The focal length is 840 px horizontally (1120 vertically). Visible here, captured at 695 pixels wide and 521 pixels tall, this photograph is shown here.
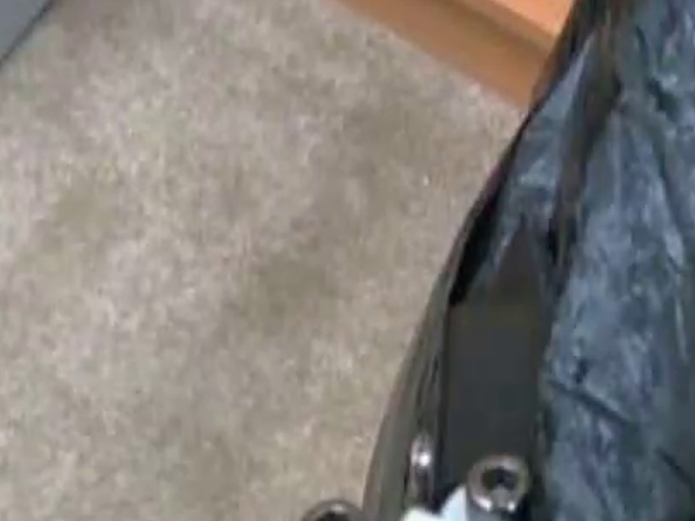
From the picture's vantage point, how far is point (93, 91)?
0.595 meters

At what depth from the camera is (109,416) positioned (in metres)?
0.478

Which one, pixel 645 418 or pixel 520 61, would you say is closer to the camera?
pixel 645 418

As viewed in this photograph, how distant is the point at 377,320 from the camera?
0.514 meters

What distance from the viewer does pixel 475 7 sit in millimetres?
576

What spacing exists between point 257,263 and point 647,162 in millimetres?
443

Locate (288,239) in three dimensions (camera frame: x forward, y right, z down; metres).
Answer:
(0.541, -0.034, -0.010)

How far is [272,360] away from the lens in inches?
19.62

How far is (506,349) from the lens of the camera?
117 millimetres

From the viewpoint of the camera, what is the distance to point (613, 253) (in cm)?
9.6

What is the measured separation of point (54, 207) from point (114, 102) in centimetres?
7.5

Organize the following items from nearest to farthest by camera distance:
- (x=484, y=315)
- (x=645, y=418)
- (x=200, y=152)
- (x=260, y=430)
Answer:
(x=645, y=418)
(x=484, y=315)
(x=260, y=430)
(x=200, y=152)

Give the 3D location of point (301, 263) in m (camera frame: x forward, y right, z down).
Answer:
(0.532, -0.025, 0.001)

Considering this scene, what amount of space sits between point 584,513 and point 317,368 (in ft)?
1.338

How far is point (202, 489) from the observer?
1.504ft

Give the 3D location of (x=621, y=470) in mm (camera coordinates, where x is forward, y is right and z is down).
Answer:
(91, 31, 18)

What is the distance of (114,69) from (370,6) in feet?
0.598

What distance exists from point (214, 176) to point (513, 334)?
46.1 cm

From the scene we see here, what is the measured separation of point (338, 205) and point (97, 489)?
0.195 m

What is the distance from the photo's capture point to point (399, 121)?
1.952 ft

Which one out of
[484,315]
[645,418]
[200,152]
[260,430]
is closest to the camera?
[645,418]
